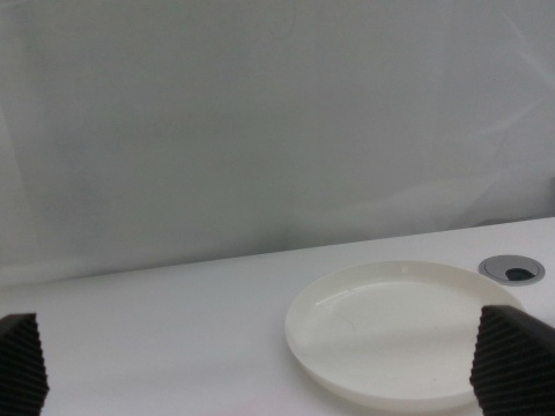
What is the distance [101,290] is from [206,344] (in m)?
0.18

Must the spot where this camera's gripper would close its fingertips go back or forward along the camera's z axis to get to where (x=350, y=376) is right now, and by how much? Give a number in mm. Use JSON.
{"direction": "forward", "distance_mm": 276}

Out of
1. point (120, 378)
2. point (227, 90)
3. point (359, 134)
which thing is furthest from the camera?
point (359, 134)

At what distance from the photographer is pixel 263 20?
0.53 m

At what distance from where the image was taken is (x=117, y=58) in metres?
0.53

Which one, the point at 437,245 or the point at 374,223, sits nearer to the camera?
the point at 437,245

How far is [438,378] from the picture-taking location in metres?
0.38

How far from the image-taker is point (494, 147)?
24.31 inches

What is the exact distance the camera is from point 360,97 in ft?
1.88

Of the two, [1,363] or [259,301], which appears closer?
[1,363]

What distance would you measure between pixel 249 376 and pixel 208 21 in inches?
13.52

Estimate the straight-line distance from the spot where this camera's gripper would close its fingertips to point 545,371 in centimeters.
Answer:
5.4

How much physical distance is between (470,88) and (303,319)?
31.9 cm

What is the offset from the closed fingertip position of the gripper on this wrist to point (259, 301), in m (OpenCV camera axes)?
(-0.016, 0.061, 0.401)

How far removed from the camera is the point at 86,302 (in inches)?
21.97

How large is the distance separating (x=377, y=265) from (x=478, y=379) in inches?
15.51

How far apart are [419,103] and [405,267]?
18.9cm

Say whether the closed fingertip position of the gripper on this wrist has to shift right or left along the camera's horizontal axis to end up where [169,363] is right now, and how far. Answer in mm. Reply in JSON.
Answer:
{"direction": "left", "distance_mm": 91}

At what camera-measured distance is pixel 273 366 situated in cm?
42.2

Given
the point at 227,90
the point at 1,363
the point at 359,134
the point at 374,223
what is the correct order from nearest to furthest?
the point at 1,363 < the point at 227,90 < the point at 359,134 < the point at 374,223

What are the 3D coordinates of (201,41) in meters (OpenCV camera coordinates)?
(-0.078, -0.171, 0.532)

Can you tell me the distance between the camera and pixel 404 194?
24.64 inches

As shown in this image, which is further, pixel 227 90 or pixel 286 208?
pixel 286 208

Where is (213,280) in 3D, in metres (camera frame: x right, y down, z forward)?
(-0.071, 0.080, 0.572)

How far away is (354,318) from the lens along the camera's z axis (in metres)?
0.46

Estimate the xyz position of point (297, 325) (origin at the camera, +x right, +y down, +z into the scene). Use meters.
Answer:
(0.017, 0.101, 0.454)

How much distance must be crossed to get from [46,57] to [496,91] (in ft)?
1.57
